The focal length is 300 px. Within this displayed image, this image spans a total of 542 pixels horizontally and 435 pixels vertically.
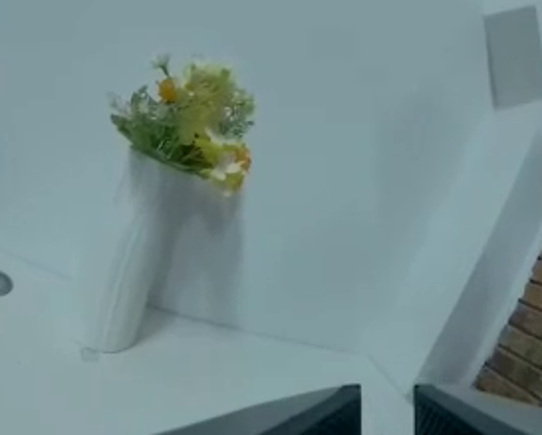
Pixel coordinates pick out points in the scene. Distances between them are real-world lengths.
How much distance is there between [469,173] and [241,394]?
623mm

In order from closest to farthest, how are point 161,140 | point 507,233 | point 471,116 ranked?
point 161,140
point 507,233
point 471,116

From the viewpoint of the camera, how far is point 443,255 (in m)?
0.547

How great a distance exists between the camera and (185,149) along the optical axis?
31.9 cm

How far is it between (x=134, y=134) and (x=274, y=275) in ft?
1.098

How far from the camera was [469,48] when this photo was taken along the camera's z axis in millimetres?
532

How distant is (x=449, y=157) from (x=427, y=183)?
84mm

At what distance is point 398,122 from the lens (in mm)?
537

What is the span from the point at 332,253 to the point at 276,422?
501 mm

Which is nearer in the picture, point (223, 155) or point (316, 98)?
point (223, 155)

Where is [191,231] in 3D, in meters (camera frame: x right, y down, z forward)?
(-0.125, 0.021, 0.499)

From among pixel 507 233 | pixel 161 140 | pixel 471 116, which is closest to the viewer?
pixel 161 140

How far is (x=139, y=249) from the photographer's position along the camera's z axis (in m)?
0.343

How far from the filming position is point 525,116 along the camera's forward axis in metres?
0.487

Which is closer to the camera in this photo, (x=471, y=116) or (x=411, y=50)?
(x=411, y=50)

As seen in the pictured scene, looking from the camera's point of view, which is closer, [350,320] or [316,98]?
[316,98]

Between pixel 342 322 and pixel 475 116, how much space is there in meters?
0.565

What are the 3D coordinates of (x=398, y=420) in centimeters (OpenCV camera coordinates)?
(19.0, 34.6, 40.8)

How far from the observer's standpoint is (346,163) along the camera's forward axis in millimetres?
533

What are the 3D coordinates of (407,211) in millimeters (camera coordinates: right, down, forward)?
(277, -16, 576)

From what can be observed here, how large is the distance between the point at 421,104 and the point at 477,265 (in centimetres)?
35.0

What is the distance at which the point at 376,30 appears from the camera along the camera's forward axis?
1.616 feet

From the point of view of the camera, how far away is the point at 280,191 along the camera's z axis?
0.518 m
